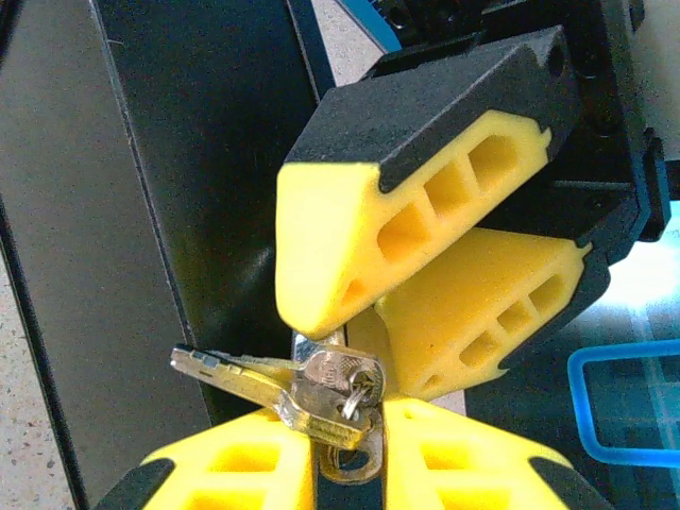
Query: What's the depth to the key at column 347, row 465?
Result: 8.7 cm
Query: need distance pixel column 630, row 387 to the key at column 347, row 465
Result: 53.1 cm
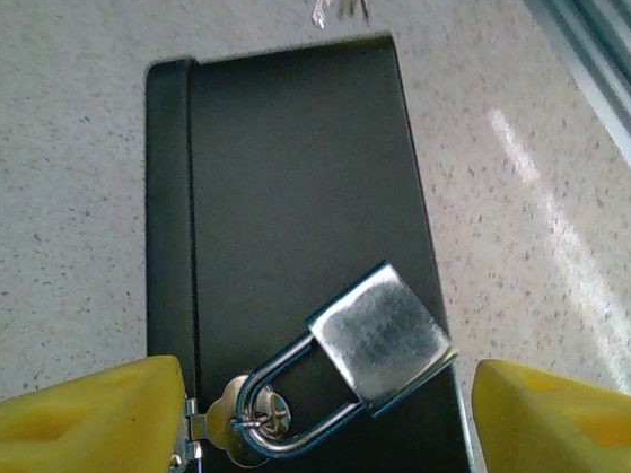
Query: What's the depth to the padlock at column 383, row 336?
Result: 10.7 cm
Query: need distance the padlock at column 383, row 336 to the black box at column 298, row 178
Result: 5.5 cm
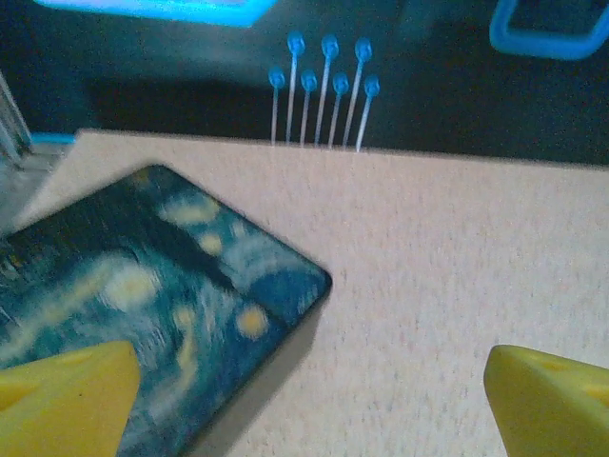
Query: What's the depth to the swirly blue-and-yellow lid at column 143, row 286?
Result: 21.2 cm
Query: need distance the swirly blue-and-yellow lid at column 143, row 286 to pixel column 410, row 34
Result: 36.3 cm
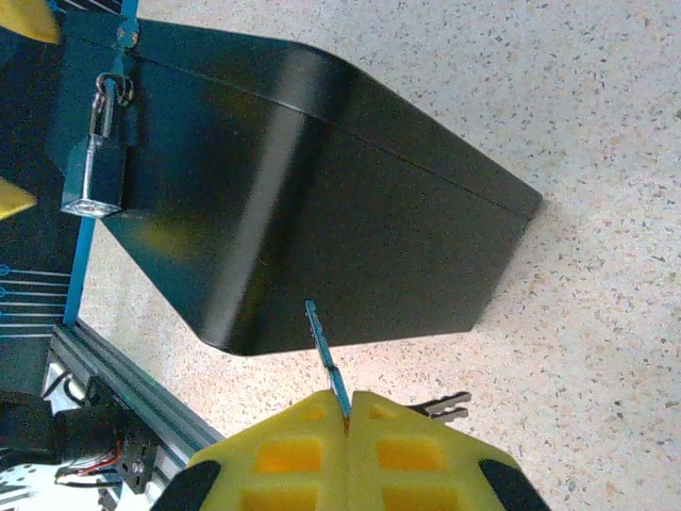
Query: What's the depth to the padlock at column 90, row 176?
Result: 15.4 cm
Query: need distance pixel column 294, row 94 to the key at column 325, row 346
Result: 6.2 cm
